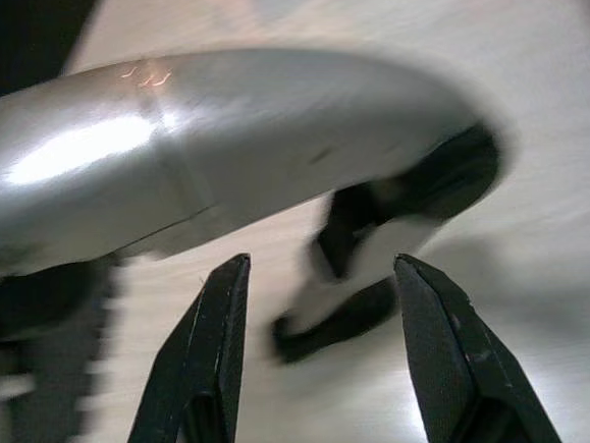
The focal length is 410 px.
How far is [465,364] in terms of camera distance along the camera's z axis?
0.07m

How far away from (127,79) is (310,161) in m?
0.08

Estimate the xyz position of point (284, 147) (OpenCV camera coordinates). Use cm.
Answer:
(-0.4, -3.1, 17.4)

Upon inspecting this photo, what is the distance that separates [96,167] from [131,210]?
2.1 cm

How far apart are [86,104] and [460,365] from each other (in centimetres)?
15.1

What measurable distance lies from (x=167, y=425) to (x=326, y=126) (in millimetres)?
141

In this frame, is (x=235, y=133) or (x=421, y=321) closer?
(x=421, y=321)

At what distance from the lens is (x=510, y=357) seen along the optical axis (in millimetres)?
75

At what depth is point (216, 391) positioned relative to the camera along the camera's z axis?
0.226ft

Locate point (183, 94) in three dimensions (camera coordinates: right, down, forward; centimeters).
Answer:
(-4.3, -5.0, 16.1)

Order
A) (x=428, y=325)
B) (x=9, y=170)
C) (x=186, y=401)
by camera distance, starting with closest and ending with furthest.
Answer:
1. (x=186, y=401)
2. (x=428, y=325)
3. (x=9, y=170)

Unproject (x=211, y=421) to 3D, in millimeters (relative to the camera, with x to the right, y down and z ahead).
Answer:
(-14, 34, 70)

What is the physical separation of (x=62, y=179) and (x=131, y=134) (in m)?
0.03

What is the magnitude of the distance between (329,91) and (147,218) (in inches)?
3.64

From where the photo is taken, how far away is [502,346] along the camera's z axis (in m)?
0.08

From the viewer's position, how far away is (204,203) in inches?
6.84

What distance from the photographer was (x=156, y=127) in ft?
0.51

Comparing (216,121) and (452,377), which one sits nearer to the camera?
(452,377)

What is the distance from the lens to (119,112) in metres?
0.15

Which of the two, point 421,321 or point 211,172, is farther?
point 211,172

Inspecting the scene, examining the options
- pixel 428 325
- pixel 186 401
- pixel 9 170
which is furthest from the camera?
pixel 9 170

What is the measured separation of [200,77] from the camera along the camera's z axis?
16.2cm

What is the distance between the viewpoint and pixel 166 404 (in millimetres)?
67
